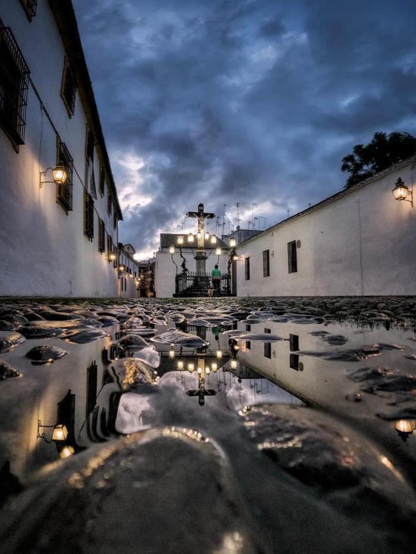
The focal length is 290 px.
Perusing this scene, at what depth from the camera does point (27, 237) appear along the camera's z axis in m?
4.95

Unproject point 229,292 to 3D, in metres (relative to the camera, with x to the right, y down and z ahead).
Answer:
(1.42, 1.01, 19.72)

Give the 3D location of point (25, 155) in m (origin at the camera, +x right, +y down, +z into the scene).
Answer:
(-3.10, -2.07, 4.94)

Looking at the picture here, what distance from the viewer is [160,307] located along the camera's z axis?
5.26 meters

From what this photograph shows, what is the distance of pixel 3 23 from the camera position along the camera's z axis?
413 centimetres

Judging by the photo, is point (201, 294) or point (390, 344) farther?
point (201, 294)

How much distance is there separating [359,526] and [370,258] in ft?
34.7

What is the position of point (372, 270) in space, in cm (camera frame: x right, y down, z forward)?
(529, -21, 944)

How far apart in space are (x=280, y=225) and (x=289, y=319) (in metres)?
13.1

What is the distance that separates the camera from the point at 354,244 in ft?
33.8

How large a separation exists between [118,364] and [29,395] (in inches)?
14.6

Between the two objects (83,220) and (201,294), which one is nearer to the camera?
(83,220)

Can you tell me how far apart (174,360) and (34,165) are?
564cm

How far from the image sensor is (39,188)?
553 centimetres

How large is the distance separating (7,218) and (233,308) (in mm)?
3683

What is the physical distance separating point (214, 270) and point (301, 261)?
390 inches

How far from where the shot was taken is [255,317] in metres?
3.34

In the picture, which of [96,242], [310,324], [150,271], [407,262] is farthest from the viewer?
[150,271]

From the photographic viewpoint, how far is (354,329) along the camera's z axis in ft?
7.08

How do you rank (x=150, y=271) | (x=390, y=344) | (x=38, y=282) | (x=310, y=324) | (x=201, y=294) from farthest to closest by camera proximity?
(x=150, y=271), (x=201, y=294), (x=38, y=282), (x=310, y=324), (x=390, y=344)

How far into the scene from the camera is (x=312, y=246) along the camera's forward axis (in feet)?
41.9

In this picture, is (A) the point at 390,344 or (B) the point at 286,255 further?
(B) the point at 286,255

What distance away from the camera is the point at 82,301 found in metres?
5.36
